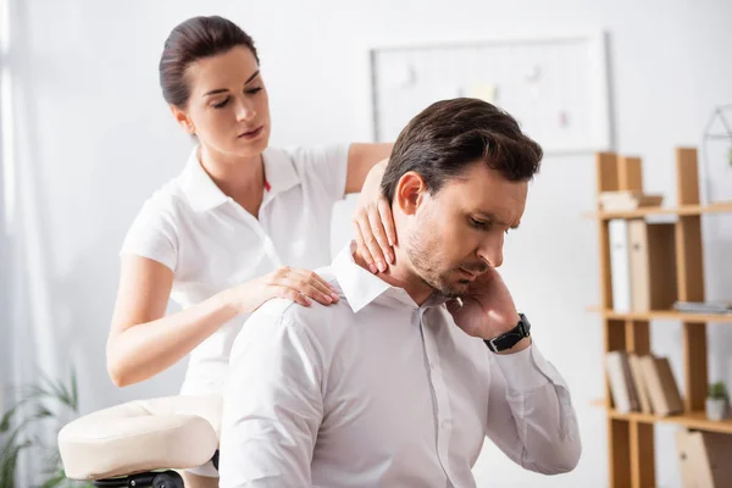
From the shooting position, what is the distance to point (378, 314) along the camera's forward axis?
4.82 feet

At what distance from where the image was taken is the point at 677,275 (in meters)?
3.44

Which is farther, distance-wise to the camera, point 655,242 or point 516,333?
point 655,242

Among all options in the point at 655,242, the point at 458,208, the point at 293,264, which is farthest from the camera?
the point at 655,242

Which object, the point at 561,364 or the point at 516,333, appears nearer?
the point at 516,333

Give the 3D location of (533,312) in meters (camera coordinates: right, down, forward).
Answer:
(0.67, 0.28, 3.73)

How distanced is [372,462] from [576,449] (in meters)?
0.46

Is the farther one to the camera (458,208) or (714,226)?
(714,226)

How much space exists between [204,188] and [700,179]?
2.36 m

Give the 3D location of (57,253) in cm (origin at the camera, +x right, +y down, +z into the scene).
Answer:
(-129, 4, 391)

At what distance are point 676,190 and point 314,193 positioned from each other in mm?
2074

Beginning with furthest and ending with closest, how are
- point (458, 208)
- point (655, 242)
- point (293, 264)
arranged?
point (655, 242) > point (293, 264) > point (458, 208)

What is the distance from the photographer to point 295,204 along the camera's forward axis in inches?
82.0

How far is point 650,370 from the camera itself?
11.2 feet

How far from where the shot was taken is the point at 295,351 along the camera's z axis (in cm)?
137

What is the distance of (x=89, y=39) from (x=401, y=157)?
9.28ft

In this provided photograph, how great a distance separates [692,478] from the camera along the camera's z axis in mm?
3330

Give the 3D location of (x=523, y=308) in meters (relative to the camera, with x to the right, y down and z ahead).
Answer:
(0.63, 0.26, 3.74)

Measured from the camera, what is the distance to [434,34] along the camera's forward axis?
376 centimetres

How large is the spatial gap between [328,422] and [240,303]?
29 cm

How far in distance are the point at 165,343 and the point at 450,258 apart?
637 millimetres

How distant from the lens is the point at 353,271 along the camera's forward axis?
4.80 feet

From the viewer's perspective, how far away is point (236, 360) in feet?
4.55
